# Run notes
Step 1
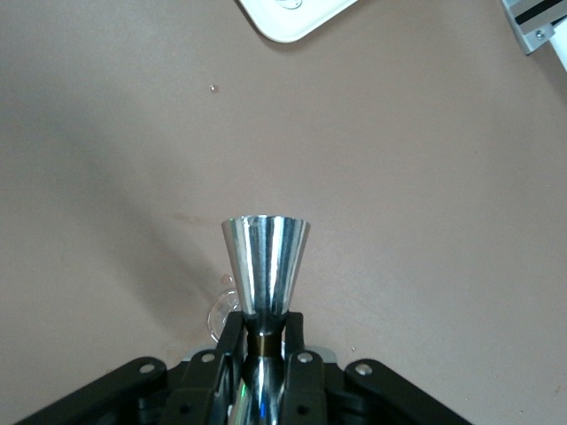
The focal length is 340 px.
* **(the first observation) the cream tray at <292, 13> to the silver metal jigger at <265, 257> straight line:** 31.5 cm
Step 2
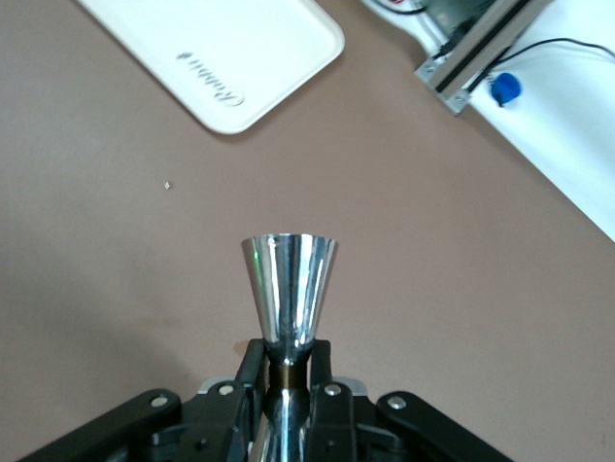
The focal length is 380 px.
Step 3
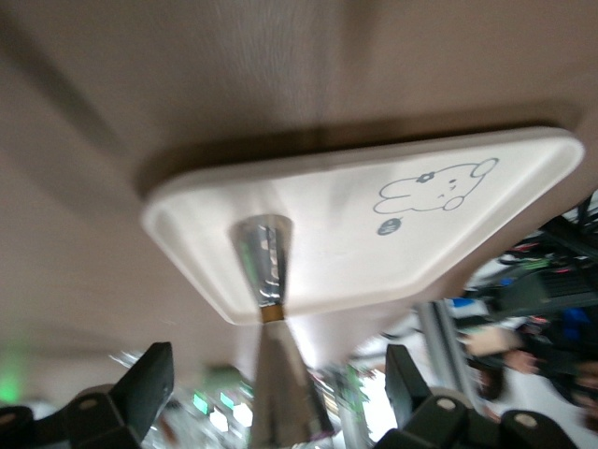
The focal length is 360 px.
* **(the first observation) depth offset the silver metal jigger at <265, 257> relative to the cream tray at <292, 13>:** -21.8 cm
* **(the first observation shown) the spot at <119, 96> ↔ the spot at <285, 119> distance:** 16.6 cm
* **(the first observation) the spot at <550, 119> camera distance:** 42.1 cm
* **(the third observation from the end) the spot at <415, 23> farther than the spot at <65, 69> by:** 5.9 cm
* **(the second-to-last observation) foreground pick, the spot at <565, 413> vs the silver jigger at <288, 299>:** The silver jigger at <288, 299>
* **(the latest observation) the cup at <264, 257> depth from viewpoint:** 21.8 cm
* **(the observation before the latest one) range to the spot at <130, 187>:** 37.3 cm
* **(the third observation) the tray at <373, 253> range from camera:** 30.8 cm
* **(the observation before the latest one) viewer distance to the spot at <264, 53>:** 44.7 cm
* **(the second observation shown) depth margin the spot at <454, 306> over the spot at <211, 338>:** 7.2 cm
